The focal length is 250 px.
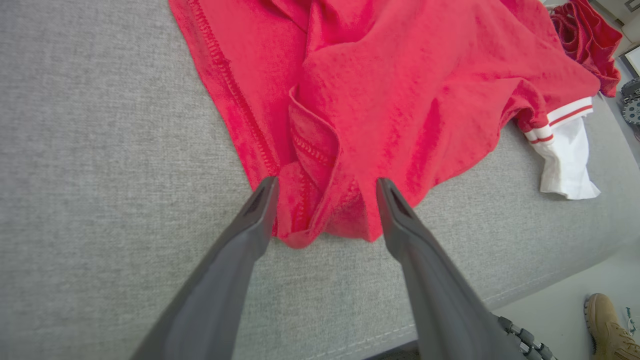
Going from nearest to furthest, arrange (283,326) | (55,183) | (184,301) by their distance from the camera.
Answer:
(184,301) < (55,183) < (283,326)

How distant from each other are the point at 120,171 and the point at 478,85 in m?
0.245

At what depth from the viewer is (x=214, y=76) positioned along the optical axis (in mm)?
128

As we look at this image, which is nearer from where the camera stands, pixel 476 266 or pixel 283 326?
pixel 283 326

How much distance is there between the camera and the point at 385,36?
5.67 inches

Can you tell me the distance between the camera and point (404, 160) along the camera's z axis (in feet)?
0.498

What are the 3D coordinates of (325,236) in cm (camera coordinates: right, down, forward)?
(0.3, 3.6, 13.6)

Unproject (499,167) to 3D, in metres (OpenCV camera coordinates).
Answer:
(0.152, -0.003, 0.203)

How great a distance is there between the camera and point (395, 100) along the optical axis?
15.2 centimetres

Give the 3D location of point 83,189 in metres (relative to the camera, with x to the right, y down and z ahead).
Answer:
(-0.100, 0.008, 0.099)

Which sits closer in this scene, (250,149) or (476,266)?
(250,149)

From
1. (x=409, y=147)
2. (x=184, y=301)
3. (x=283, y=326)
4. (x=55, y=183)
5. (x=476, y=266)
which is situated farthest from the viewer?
(x=476, y=266)

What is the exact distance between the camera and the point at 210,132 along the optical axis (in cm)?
12.3

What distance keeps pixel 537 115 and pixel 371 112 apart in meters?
0.179

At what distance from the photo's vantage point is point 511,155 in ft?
0.701

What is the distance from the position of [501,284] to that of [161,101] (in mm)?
269

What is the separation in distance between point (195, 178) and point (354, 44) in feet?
0.355

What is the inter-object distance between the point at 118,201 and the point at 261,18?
0.126 m

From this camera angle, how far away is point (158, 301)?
103 mm

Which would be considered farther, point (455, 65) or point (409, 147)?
point (455, 65)

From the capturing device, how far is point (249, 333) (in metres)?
0.117

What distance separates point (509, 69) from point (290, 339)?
28.0 cm

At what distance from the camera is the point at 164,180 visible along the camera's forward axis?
0.363 ft
